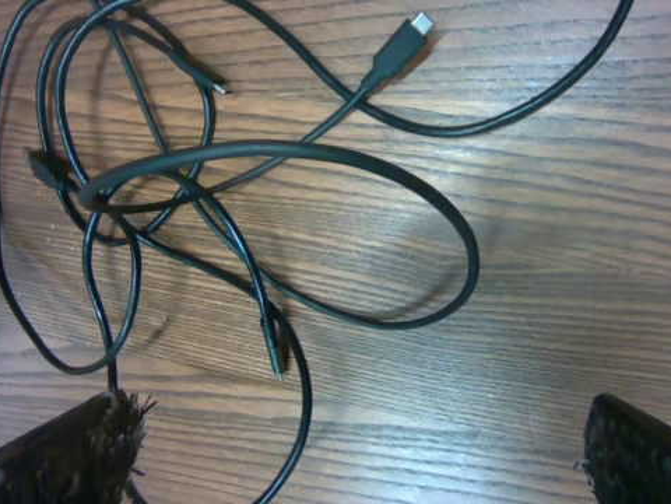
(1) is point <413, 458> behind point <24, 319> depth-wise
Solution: no
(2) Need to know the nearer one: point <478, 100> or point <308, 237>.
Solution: point <478, 100>
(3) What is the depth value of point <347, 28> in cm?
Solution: 21.5 cm
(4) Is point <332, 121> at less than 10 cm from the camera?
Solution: no
